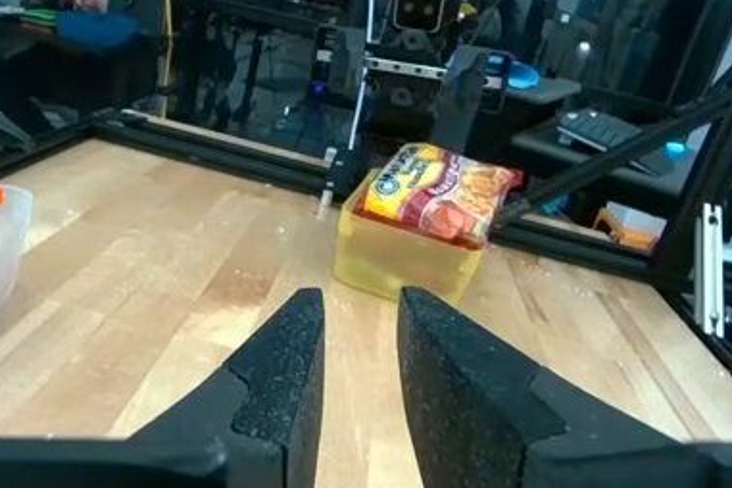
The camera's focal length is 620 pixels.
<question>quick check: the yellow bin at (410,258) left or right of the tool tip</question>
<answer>Right.</answer>
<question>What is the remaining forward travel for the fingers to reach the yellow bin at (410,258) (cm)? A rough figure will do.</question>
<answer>39 centimetres.</answer>
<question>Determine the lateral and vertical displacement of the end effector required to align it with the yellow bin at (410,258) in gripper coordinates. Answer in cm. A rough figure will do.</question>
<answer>Right 8 centimetres, then down 17 centimetres.</answer>
